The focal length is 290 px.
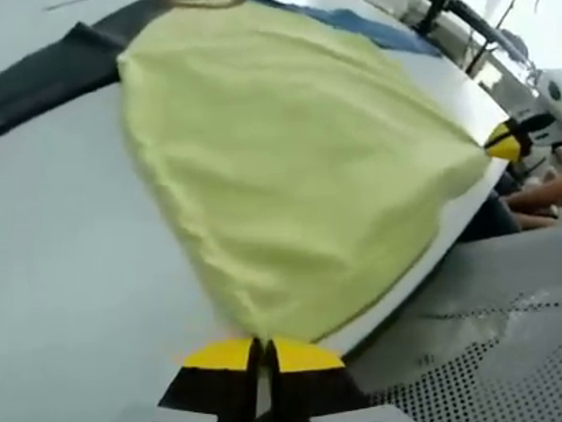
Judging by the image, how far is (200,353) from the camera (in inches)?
3.71

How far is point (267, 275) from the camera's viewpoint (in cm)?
13.9

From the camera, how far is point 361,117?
23.6 cm

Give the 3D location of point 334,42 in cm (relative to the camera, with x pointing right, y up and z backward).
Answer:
(7.0, 21.1, -31.7)

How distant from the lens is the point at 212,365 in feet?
0.286

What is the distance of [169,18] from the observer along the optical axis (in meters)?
0.265

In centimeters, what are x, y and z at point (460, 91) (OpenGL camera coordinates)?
(31.3, 20.5, -39.8)

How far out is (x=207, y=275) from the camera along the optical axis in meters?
0.133

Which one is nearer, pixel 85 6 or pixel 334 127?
pixel 334 127

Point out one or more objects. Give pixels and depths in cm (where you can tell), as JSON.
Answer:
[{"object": "blue sleeve", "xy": [358, 22], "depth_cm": 42.3}, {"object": "white mesh chair", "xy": [521, 360]}]

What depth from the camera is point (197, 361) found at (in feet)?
0.292

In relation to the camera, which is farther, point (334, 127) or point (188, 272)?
point (334, 127)

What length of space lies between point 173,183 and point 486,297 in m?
0.204

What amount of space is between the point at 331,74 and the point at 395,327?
235mm

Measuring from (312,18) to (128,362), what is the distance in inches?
17.87

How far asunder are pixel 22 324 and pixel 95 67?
20.9 cm

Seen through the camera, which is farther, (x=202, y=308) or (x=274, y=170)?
(x=274, y=170)

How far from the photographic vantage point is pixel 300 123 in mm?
208
